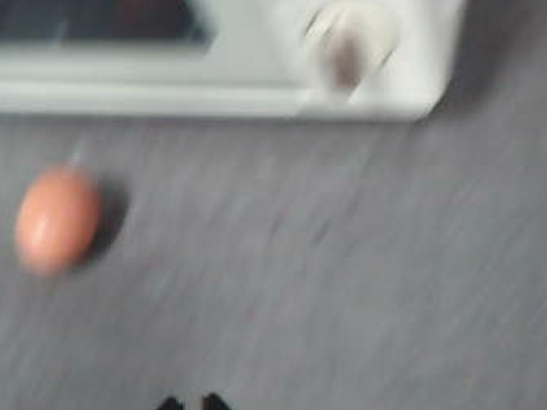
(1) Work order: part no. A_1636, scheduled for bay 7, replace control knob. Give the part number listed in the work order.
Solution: The part number is A_1636.
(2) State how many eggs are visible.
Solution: There is one egg visible.
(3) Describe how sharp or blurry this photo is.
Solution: The photo is blurry, with soft edges throughout.
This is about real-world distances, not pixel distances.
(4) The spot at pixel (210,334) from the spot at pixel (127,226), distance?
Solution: In the real scene, the spot at pixel (210,334) and the spot at pixel (127,226) are separated by 8.8cm, point to point.
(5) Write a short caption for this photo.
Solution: Brown egg near a white appliance
